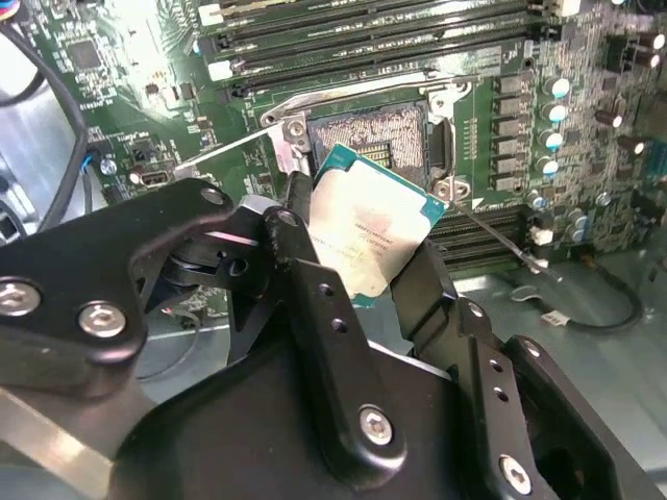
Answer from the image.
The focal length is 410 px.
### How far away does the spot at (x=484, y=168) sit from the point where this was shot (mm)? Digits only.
223

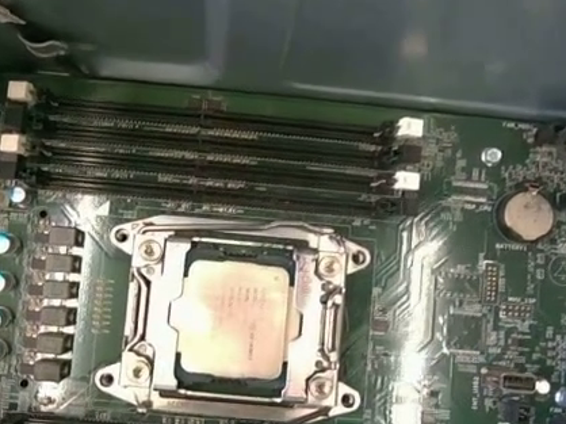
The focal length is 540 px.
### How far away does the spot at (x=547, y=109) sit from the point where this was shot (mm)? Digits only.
228

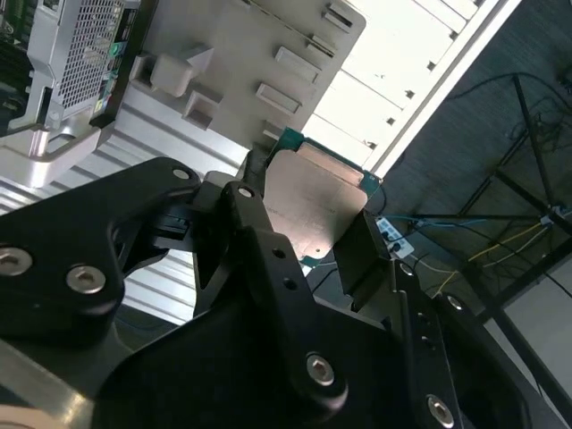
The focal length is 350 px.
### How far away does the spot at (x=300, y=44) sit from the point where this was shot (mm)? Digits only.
415

